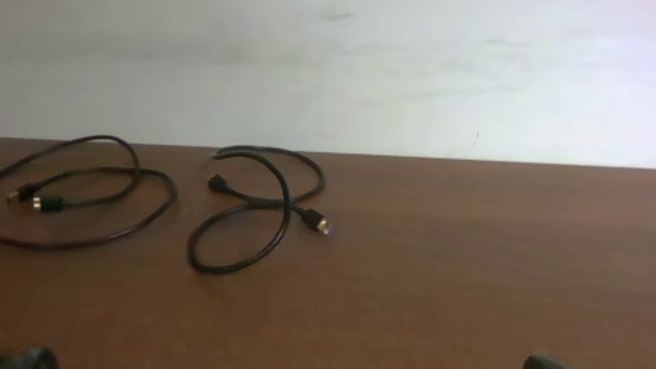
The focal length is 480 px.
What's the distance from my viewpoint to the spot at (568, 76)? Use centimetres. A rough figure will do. 57 centimetres
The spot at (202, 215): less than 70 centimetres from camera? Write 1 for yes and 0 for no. 1
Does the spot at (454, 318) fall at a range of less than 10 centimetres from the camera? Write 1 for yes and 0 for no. 0
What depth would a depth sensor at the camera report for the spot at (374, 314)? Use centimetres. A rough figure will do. 36 centimetres
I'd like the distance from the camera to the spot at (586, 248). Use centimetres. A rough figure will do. 45 centimetres
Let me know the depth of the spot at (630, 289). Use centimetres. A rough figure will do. 40 centimetres
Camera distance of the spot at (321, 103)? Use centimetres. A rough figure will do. 61 centimetres
